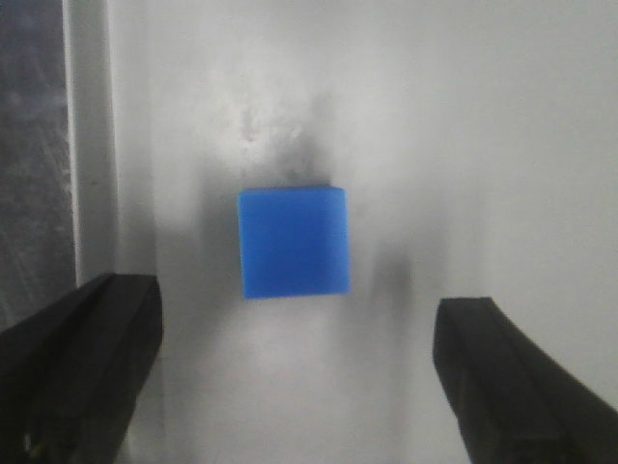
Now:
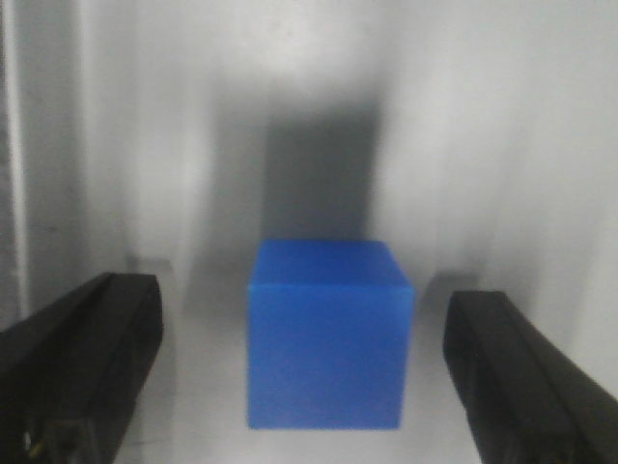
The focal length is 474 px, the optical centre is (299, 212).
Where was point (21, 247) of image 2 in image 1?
[78, 202]
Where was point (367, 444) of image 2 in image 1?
[333, 353]
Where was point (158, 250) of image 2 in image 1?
[173, 207]
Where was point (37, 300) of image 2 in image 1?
[88, 241]
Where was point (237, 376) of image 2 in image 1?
[232, 302]
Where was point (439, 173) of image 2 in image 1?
[366, 143]
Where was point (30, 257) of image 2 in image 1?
[84, 209]
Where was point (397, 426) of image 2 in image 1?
[344, 290]
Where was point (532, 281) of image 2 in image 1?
[438, 218]
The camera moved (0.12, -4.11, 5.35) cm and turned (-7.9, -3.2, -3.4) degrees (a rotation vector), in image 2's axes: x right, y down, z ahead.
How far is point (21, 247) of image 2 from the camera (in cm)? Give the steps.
Same point in image 1: (78, 202)
Lens distortion: small
Corrected for the turn = (78, 202) rotated by (7.9, 3.2, 3.4) degrees = (109, 125)
Shift in y = 125 - 247 = -122 px
Pixels from centre = 125 - 212 = -87 px
Depth = (focal length × move down - pixels from centre × move ahead) / shift = (474 × (-4.11) - (-87) × 5.35) / (-122) = (-1948.14 - (-465.45)) / (-122) = -1482.69 / (-122) = 12.2 cm
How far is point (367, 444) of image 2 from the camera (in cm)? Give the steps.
Same point in image 1: (333, 353)
Lens distortion: small
Corrected for the turn = (333, 353) rotated by (7.9, 3.2, 3.4) degrees = (352, 287)
Shift in y = 287 - 444 = -157 px
Pixels from centre = 287 - 212 = 75 px
Depth = (focal length × move down - pixels from centre × move ahead) / shift = (474 × (-4.11) - 75 × 5.35) / (-157) = (-1948.14 - 401.25) / (-157) = -2349.39 / (-157) = 15.0 cm
